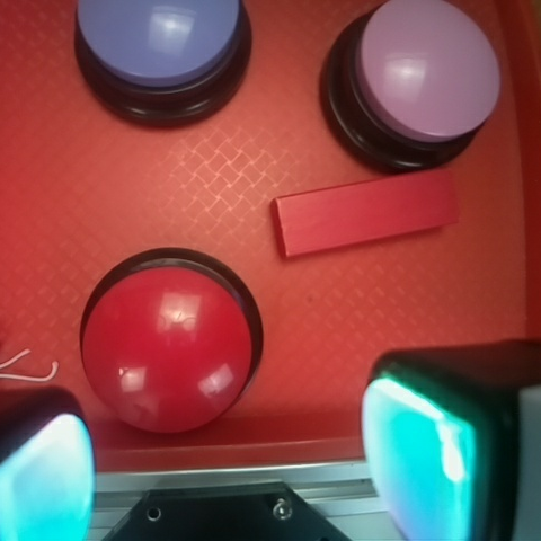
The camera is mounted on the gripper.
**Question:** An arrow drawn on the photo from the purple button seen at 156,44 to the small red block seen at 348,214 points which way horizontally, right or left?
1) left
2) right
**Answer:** 2

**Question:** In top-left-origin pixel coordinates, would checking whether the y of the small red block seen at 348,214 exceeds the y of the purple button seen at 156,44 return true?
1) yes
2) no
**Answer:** 1

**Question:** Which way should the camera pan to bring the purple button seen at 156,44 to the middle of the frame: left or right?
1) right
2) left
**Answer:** 2

